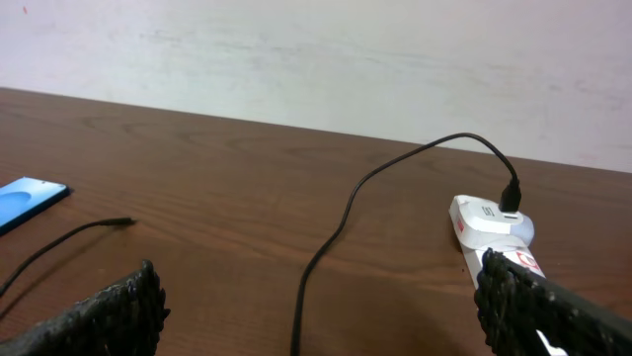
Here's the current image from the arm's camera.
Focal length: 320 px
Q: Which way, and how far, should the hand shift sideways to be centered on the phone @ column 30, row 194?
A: Left: 34.0 centimetres
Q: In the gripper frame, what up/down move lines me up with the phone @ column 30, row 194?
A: Down: 10.6 centimetres
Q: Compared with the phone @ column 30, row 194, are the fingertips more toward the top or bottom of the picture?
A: Bottom
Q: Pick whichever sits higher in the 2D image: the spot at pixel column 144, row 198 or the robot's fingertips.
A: The spot at pixel column 144, row 198
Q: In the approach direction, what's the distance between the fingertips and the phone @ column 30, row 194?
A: 26.2 centimetres
